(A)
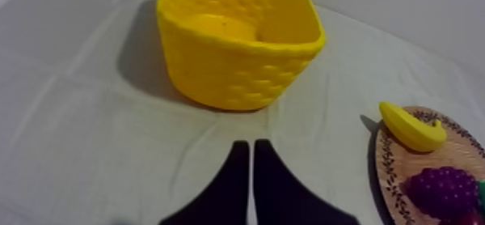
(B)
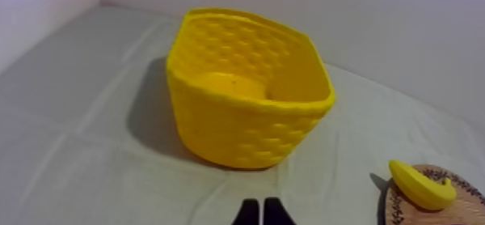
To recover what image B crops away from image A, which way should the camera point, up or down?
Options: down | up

down

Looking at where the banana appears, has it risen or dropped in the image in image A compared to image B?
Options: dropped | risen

risen

